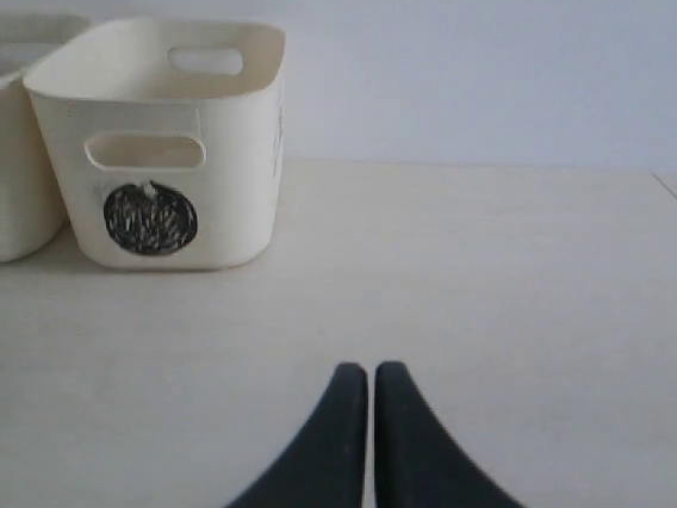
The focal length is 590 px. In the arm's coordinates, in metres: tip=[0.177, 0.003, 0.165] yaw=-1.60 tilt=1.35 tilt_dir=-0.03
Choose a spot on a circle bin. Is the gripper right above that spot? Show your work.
Circle bin: at (160, 112)
Going straight down, the gripper lands: below the picture
Offset right in the picture ≈ -0.143 m
Offset up in the picture ≈ 0.301 m
Picture right, in the arm's axes = (cos(yaw), sin(yaw)) = (cos(-1.60), sin(-1.60)) = (-0.029, -1.000)
Picture up, in the arm's axes = (-sin(yaw), cos(yaw)) = (1.000, -0.029)
Move = offset right × picture right + offset up × picture up = -0.143 × (-0.029, -1.000) + 0.301 × (1.000, -0.029) = (0.305, 0.134) m
Target = tip + move = (0.177, 0.003) + (0.305, 0.134) = (0.482, 0.137) m
Distance to move = √(0.305² + 0.134²) = 0.333 m
Lined up (within 0.02 m)? 0.333 ≥ 0.02, so no
